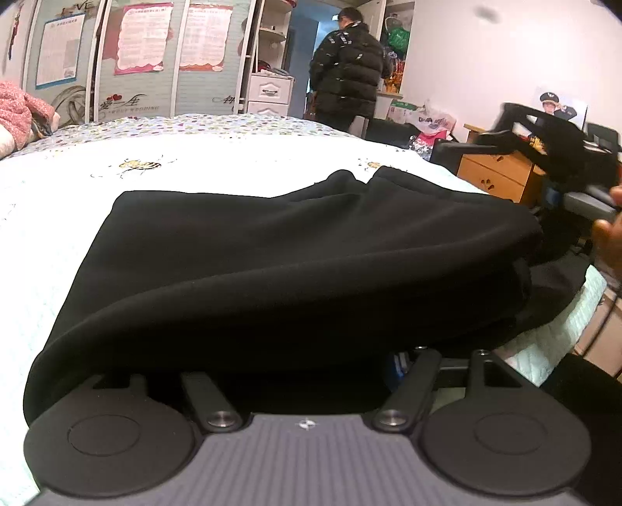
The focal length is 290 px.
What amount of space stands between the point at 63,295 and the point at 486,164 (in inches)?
58.60

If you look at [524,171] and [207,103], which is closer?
[524,171]

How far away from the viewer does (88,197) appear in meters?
0.308

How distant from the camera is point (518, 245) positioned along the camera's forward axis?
0.356 ft

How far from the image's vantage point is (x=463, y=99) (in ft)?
5.159

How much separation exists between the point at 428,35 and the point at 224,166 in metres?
2.356

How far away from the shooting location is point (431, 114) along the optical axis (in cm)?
176.5

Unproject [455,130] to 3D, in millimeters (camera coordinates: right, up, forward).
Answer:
(1044, 920, 1678)

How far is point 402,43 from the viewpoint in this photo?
6.323 ft

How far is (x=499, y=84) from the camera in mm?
1296

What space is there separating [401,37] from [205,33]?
1.684 meters

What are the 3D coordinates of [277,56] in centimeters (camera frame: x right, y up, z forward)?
(-28.7, 204.5, 234.3)

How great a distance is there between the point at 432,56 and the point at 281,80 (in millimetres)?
1286

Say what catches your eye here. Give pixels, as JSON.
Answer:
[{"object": "black garment", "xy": [295, 265]}, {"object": "pale quilted bed", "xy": [46, 218]}, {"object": "dark puffer jacket", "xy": [348, 70]}]

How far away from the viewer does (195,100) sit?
77.76 inches

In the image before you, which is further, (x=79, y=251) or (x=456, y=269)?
(x=79, y=251)

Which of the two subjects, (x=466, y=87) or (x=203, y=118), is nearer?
(x=203, y=118)

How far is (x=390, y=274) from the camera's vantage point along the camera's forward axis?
95 mm
